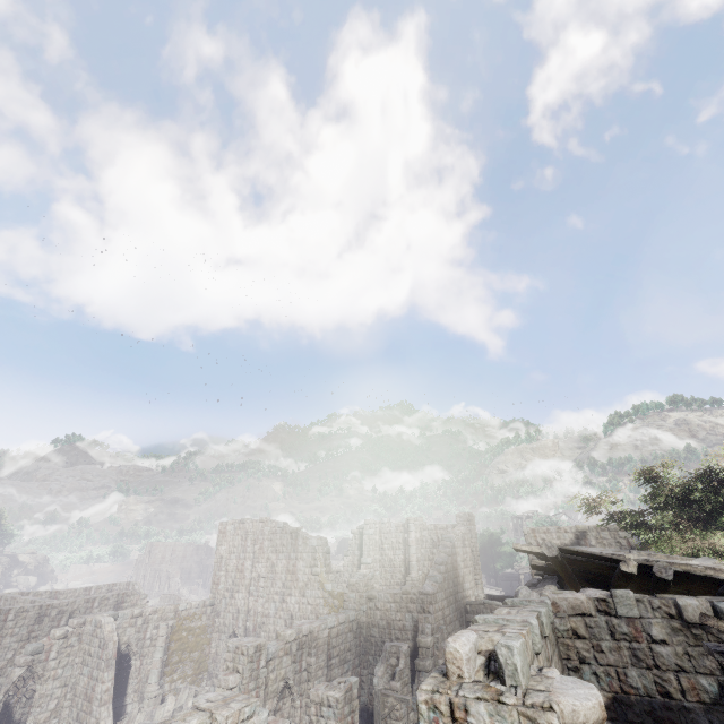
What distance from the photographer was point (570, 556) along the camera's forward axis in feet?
30.9

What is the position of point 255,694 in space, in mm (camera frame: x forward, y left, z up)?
(15719, 4642, -14417)

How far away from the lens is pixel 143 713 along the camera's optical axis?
20656mm

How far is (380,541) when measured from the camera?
3472cm

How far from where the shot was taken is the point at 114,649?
21609mm

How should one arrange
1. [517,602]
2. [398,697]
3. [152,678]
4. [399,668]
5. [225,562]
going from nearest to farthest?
[517,602]
[398,697]
[399,668]
[152,678]
[225,562]

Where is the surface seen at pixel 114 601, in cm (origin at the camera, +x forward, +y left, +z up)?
(2773, 1894, -1833)

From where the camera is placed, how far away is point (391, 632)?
2253cm

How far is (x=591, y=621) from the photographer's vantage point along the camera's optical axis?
25.0 feet

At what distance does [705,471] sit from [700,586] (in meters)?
11.6

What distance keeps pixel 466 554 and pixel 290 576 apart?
45.8 ft

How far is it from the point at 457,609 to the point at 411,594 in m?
4.92

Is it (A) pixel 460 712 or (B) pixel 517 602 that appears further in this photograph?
(B) pixel 517 602

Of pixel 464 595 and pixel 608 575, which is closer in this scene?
pixel 608 575

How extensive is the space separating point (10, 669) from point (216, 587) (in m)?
12.6

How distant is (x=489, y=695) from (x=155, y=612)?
104 ft

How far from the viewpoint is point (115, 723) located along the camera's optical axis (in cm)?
2214

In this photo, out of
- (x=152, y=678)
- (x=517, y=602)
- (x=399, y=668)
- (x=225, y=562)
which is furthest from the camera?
(x=225, y=562)

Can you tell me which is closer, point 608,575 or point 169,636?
point 608,575

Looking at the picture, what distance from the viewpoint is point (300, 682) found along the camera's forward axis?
60.0 feet

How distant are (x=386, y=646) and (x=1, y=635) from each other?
2378 cm

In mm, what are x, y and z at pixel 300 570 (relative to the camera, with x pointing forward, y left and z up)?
(27562, 4694, -15892)

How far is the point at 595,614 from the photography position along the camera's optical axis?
764 centimetres
